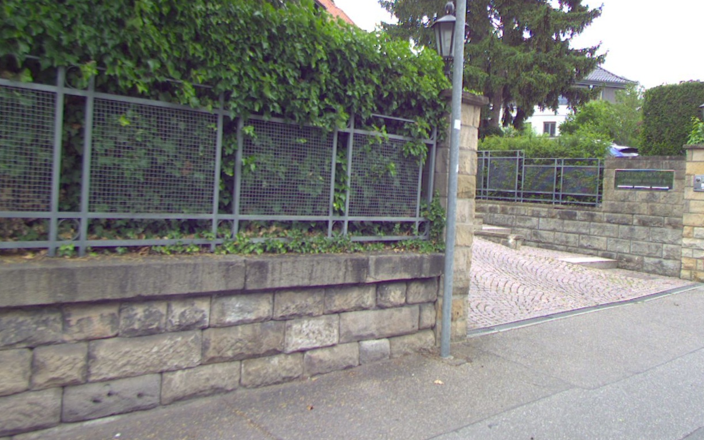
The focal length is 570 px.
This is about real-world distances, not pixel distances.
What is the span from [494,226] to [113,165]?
924 cm

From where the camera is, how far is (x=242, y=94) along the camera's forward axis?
144 inches

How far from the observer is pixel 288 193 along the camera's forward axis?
4.14 meters

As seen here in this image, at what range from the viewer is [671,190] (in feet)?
31.2

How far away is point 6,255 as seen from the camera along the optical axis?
9.56ft

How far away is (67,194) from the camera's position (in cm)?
330

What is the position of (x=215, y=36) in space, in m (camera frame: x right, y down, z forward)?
(-0.85, -1.10, 3.50)

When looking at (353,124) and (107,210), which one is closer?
(107,210)

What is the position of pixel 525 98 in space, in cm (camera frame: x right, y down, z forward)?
(710, -482, 2327)

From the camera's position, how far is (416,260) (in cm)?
453

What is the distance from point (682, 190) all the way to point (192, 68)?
871 cm

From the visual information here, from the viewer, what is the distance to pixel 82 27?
3.00 meters

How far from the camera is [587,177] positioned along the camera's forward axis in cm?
1085

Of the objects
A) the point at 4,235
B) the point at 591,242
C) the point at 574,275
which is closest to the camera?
the point at 4,235

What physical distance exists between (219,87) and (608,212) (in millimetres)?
8731

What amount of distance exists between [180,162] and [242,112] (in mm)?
508

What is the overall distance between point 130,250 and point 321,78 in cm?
173

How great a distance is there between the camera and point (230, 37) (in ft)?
11.8

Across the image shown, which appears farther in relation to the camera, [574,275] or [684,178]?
[684,178]

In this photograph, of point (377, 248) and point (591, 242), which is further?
point (591, 242)

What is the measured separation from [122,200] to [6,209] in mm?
648

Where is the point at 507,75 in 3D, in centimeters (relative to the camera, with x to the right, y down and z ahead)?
(644, -581, 2357)

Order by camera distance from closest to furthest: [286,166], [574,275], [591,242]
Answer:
[286,166] → [574,275] → [591,242]
